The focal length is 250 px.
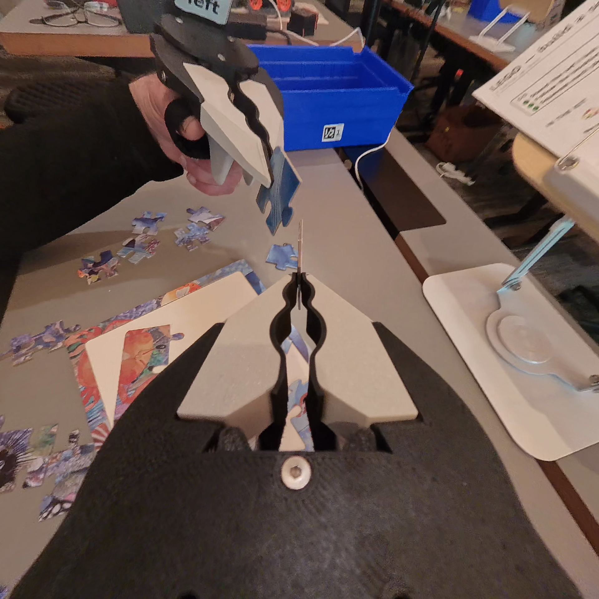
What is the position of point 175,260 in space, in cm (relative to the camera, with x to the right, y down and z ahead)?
(-16.7, -5.3, 33.8)

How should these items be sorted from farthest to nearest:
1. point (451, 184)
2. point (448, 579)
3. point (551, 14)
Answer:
point (551, 14), point (451, 184), point (448, 579)

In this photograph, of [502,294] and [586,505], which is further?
[502,294]

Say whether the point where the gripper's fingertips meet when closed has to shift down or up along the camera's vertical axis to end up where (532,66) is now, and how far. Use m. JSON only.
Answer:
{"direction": "up", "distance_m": 0.213}

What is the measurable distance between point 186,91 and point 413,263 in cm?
33.8

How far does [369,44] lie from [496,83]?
80.4 centimetres

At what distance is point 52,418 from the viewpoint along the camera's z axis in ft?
0.768

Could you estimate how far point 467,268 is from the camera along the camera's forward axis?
1.219ft

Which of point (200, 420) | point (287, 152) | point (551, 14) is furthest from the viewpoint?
point (551, 14)

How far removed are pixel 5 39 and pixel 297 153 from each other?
572 millimetres

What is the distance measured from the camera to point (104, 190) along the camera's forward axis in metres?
0.275

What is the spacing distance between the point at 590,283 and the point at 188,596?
2163 millimetres

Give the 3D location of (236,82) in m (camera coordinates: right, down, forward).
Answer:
(-0.050, -0.173, 0.200)

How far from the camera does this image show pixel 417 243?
391mm

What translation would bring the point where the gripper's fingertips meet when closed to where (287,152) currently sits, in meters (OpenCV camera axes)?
(-0.024, -0.276, 0.343)

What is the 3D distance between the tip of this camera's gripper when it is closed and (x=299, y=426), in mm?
167

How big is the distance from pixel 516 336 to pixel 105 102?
510 millimetres

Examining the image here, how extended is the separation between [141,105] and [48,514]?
35.9 cm

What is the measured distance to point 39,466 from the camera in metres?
0.214

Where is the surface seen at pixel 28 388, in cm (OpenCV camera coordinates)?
(-26.4, 8.7, 24.6)

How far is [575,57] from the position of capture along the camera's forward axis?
22.6 cm

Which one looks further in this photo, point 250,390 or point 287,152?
point 287,152

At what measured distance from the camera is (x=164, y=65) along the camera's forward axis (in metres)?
0.162

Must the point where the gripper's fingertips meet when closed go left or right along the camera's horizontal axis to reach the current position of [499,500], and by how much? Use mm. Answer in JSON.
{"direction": "right", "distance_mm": 39}

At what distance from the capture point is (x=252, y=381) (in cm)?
7.2

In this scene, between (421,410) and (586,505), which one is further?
(586,505)

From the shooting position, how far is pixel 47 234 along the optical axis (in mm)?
283
